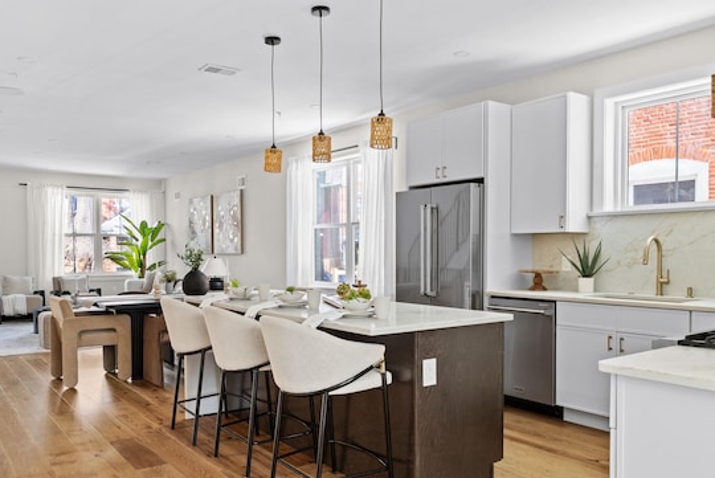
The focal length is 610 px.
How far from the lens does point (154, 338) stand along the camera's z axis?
5363mm

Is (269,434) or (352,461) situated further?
(269,434)

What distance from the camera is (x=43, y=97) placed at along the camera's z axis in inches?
223

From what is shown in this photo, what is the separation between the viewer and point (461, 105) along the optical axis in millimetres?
5606

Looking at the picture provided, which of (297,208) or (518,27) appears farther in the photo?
(297,208)

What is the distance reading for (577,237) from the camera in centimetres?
470

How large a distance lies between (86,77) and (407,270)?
3102 millimetres

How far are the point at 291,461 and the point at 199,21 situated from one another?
8.88 feet

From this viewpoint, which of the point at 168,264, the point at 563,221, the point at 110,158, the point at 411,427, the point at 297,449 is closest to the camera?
the point at 411,427

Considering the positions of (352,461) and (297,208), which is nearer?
(352,461)

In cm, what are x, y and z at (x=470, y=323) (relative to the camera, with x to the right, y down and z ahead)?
(53, 40, 286)

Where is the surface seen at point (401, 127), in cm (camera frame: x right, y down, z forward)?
(45, -112, 619)

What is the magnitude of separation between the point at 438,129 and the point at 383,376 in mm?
2949

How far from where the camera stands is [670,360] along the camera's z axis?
1.73 meters

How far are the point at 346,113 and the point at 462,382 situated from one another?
398 centimetres

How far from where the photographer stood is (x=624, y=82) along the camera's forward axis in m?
4.42

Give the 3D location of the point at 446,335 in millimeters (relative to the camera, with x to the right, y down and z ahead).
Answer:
(411, 446, 2818)

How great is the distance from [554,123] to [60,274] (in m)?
9.03

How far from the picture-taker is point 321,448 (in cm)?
255

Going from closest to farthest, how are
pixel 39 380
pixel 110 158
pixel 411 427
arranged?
pixel 411 427, pixel 39 380, pixel 110 158

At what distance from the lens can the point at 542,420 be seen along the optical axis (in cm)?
418

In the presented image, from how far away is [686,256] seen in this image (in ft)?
13.4

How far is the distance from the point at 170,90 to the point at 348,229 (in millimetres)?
2528
